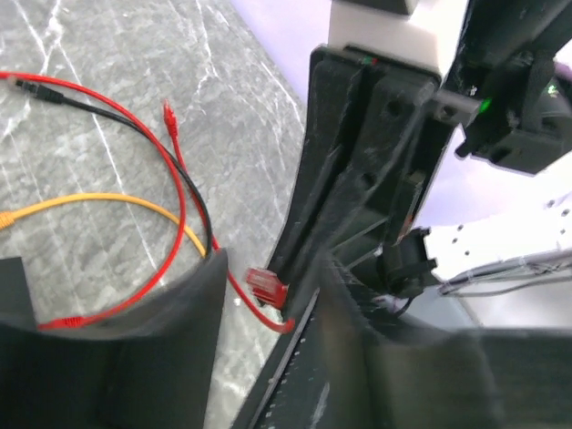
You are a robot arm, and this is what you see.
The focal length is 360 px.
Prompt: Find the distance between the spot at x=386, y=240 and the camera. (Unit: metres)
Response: 0.210 m

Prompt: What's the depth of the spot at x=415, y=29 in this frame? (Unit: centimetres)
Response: 14.9 cm

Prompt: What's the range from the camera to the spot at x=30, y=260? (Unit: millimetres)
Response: 286 mm

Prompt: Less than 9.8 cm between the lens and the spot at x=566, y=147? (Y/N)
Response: N

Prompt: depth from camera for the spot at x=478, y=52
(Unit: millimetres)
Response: 193 mm

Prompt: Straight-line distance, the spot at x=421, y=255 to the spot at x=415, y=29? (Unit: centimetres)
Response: 37.9 cm

